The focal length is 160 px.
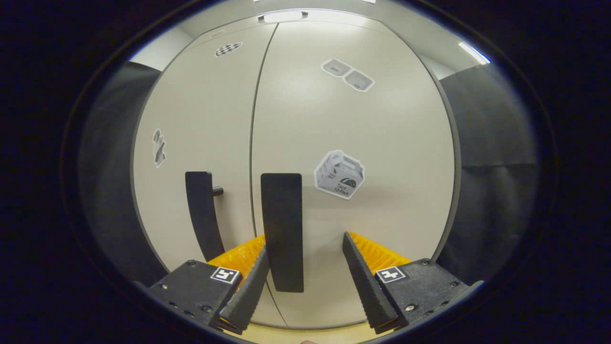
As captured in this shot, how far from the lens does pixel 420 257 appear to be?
0.146m

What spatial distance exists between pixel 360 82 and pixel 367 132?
0.070 meters

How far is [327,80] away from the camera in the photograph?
0.135m

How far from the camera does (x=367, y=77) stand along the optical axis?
5.26 inches

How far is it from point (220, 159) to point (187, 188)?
0.050 m

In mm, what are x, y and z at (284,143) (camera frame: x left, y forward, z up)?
(20, 138, 34)

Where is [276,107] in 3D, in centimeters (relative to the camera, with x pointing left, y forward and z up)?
(3.0, 13.7, 7.7)

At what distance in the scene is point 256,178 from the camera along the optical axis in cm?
14.1

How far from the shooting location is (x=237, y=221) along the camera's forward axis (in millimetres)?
143

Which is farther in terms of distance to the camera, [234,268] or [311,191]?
[311,191]

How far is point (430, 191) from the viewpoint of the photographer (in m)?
0.139

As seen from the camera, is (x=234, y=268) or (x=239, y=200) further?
(x=239, y=200)

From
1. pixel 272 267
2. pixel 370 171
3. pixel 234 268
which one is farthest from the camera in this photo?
pixel 370 171

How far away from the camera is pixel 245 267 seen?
8.2 centimetres

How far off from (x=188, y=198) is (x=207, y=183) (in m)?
0.029

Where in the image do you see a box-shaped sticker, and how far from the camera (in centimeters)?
(339, 174), 13.9 centimeters

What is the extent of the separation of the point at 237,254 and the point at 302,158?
0.110 meters

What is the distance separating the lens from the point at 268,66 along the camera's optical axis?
13.4 centimetres
